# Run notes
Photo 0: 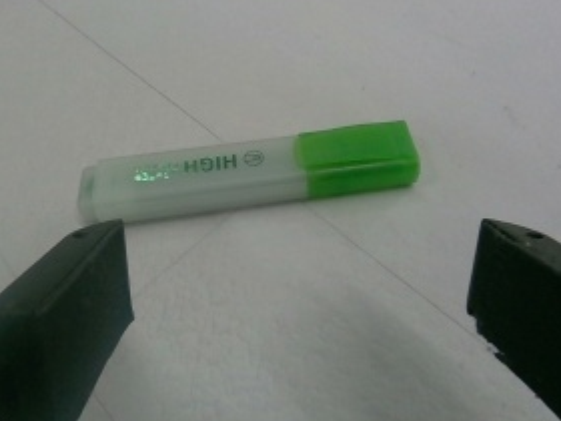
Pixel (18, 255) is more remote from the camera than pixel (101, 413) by 3.1cm.
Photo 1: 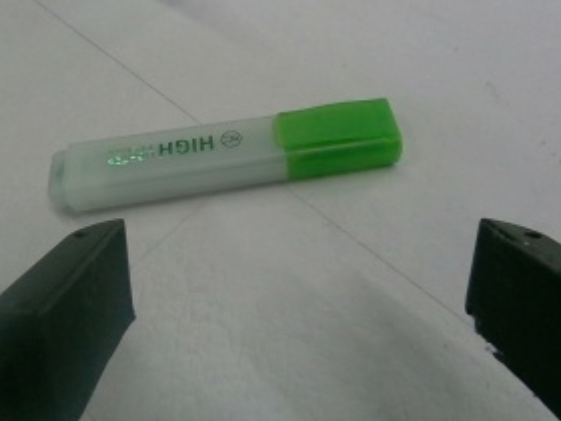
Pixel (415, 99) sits 17.5cm from the camera.
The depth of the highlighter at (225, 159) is 14.7cm.
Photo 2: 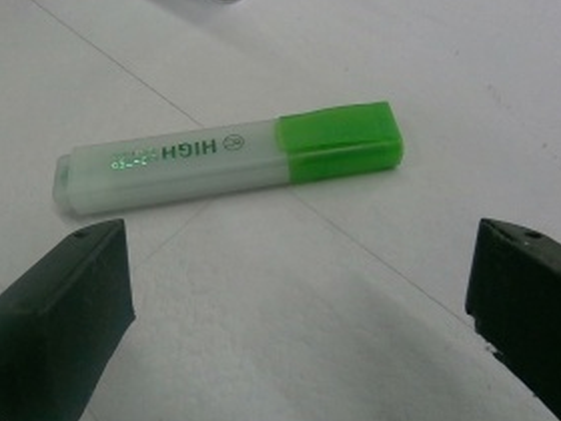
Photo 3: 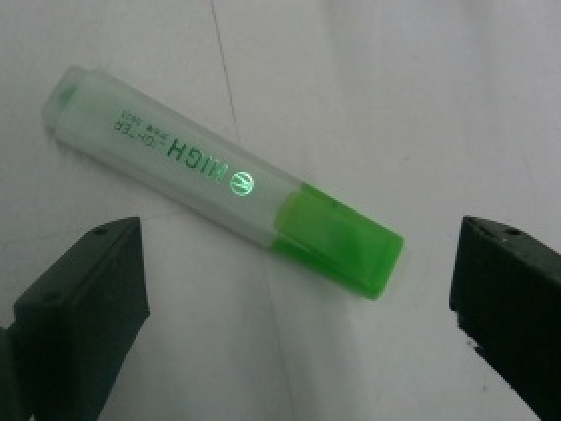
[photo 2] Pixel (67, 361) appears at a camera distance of 6.7cm.
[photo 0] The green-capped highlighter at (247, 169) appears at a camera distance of 15.3cm.
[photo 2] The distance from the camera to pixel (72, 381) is 6.9cm.
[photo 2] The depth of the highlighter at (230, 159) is 14.9cm.
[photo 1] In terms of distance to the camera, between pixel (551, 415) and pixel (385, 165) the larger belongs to pixel (385, 165).
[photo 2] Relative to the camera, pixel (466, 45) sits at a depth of 19.1cm.
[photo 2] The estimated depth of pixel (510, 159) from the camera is 16.0cm.
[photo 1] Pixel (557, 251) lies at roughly 7.9cm from the camera.
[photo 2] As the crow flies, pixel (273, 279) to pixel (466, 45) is 13.4cm.
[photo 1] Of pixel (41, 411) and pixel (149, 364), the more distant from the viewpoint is pixel (149, 364).
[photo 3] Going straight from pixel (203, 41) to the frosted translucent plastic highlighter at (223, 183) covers 5.6cm.
